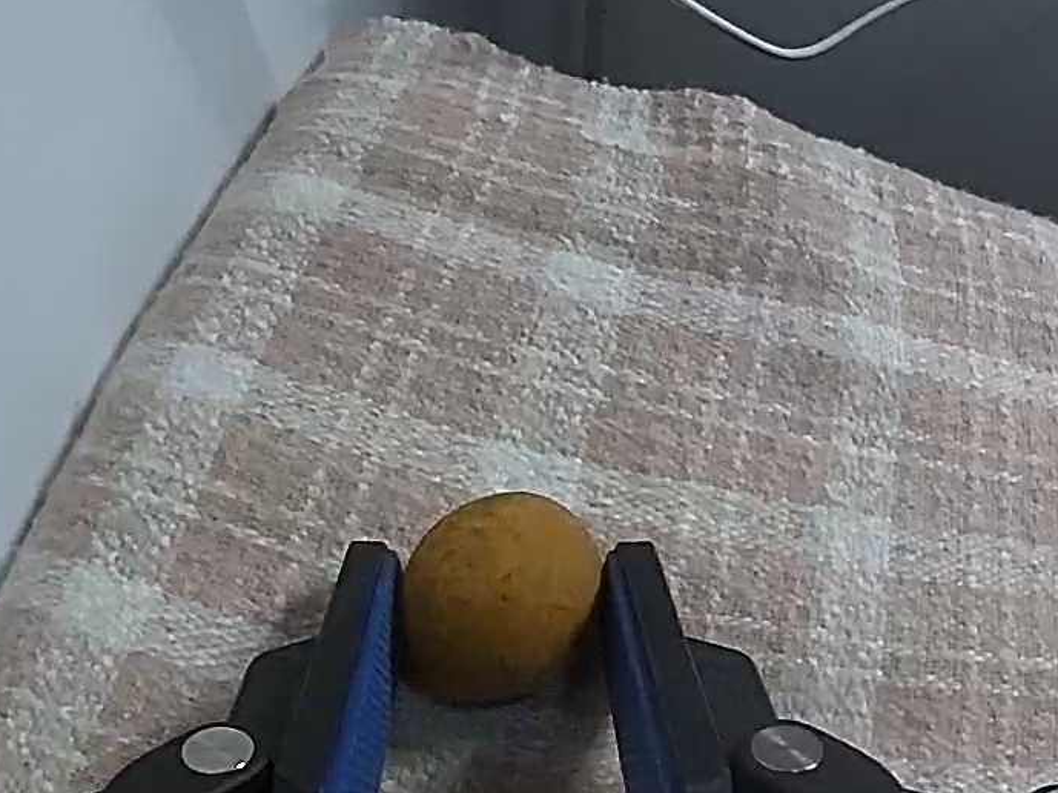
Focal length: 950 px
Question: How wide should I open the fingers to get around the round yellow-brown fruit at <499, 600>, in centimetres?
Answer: I'd say 2.4 centimetres.

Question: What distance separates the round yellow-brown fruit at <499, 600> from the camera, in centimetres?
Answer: About 10.7 centimetres.

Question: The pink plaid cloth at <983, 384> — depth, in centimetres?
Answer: Depth: 15.0 centimetres.

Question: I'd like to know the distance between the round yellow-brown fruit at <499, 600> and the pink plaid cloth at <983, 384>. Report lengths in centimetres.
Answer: The distance is about 9.7 centimetres.

